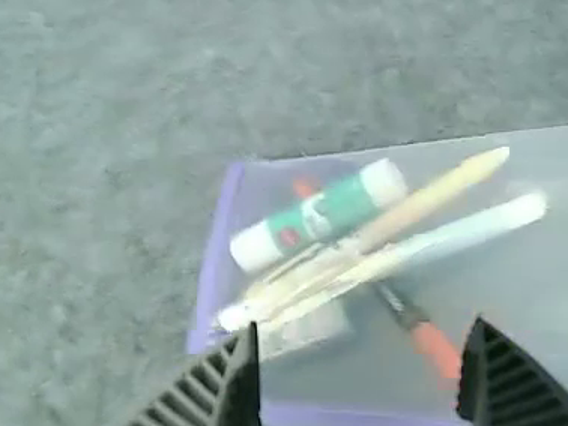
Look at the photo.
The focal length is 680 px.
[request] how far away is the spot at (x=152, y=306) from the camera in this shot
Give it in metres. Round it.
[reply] 0.32 metres
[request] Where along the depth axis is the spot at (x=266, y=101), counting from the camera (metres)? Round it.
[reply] 0.37 metres
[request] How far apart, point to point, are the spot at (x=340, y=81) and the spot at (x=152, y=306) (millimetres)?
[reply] 160 millimetres
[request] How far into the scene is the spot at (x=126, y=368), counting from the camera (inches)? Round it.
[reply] 12 inches
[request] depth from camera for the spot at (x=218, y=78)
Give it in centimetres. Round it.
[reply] 38 centimetres
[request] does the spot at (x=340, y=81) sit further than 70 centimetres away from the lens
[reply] No
